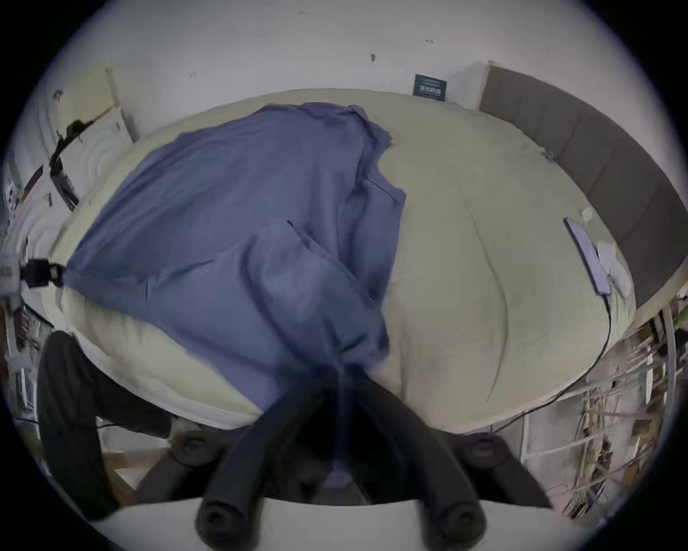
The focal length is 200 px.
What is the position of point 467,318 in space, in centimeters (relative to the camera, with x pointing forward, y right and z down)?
(14.3, 10.0, 3.4)

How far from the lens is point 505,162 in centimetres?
28.0

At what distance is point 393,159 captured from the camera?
237mm

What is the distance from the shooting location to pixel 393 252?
0.542 feet

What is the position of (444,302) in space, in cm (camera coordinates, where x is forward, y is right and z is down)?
(14.9, 8.0, 2.1)

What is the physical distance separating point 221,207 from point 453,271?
241mm

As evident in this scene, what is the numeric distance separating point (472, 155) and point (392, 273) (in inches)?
12.00

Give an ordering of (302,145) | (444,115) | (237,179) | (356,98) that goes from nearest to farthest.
(237,179), (302,145), (444,115), (356,98)

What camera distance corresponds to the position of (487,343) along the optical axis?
5.33 inches

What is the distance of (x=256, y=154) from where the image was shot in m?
0.22

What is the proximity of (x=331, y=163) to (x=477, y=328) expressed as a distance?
22.3cm

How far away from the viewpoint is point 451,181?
0.721 ft

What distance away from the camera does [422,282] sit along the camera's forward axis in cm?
15.7

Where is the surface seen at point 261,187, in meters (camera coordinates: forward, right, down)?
(0.202, -0.092, -0.099)

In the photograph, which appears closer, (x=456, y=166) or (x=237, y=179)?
(x=237, y=179)

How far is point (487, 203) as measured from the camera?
204 mm

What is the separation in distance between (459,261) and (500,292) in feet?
0.16

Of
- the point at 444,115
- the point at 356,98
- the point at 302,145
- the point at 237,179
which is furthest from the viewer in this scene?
the point at 356,98

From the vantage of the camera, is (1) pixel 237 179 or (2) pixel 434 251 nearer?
(2) pixel 434 251

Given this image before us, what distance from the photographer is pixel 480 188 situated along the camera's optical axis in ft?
0.72

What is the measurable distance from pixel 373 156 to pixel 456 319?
0.698 ft

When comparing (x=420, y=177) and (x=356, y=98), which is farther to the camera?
(x=356, y=98)

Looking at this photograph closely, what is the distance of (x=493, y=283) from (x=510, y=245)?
0.06 metres
